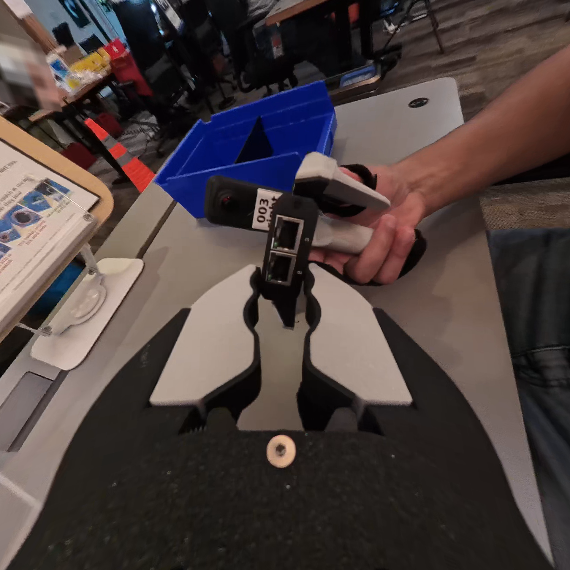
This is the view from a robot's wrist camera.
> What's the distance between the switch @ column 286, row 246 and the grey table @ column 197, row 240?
397 mm
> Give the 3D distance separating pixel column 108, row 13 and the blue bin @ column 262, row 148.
6909 mm
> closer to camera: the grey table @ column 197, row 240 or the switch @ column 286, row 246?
the switch
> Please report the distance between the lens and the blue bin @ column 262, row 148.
495 mm
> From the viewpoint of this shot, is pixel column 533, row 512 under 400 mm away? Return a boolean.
true
